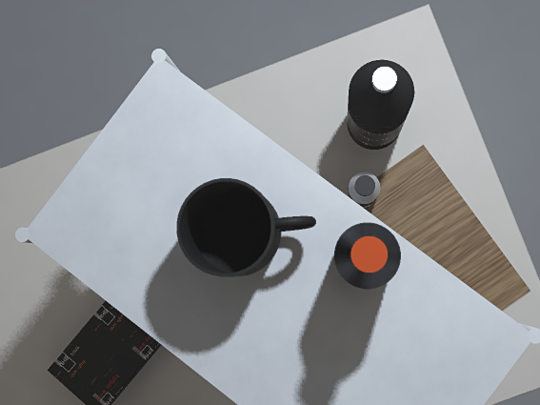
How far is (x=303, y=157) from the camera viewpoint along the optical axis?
1376 mm

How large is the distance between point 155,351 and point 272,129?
1.322 ft

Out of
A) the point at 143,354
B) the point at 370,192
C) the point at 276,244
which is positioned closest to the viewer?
the point at 276,244

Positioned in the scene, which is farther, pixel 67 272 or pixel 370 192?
pixel 67 272

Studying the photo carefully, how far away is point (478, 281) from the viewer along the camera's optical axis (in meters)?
1.334

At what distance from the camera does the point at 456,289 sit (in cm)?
83.5

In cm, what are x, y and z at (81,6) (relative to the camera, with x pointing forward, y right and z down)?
(241.7, -53.4, -55.5)

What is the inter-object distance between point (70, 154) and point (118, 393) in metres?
0.395

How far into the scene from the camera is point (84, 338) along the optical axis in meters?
1.342

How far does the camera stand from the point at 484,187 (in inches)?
53.10

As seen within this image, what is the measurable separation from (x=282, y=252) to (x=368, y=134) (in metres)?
0.433

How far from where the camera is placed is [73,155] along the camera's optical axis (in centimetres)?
140.7

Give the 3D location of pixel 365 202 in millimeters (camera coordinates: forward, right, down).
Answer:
(1280, 143, 0)

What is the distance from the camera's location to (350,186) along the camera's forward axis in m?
1.279

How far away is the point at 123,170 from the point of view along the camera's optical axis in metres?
0.872

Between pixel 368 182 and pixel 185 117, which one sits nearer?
pixel 185 117

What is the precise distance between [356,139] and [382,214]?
0.418 feet
